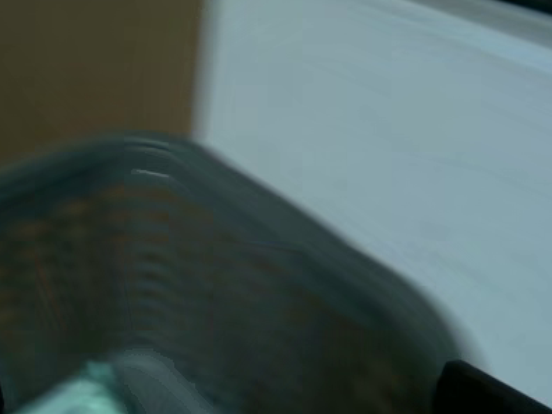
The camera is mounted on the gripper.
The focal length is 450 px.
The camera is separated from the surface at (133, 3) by 19 inches.
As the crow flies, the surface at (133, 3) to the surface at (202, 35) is 5 inches.
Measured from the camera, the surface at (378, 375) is 11 inches away.
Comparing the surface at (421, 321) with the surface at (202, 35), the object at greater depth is the surface at (202, 35).
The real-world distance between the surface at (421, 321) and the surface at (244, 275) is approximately 5 inches.
